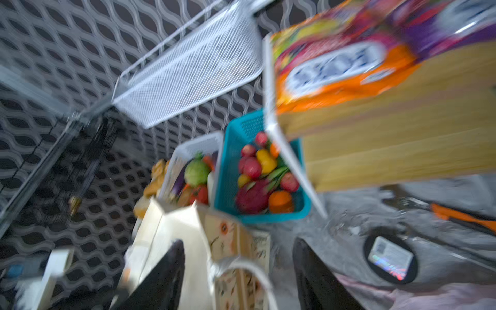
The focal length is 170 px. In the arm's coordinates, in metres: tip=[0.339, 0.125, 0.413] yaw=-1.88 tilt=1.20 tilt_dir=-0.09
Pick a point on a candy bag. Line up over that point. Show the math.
Candy bag: at (341, 59)
Going straight down, the gripper lands at: (329, 285)
Offset right in the picture ≈ 0.109 m
Offset up in the picture ≈ 0.169 m
Picture right, in the arm's axes = (cos(yaw), sin(yaw)) = (cos(-1.88), sin(-1.88)) = (-0.304, -0.953)
Picture up, in the arm's axes = (-sin(yaw), cos(yaw)) = (0.953, -0.304)
Move = offset right · picture right + offset up · picture up = 0.109 · (-0.304, -0.953) + 0.169 · (0.953, -0.304) = (0.128, -0.155) m
New position = tip + move = (0.339, 0.125) + (0.128, -0.155) = (0.467, -0.030) m
Distance to move = √(0.128² + (-0.155)²) = 0.201 m
Lined up to begin with (within 0.02 m)? 0.201 ≥ 0.02, so no
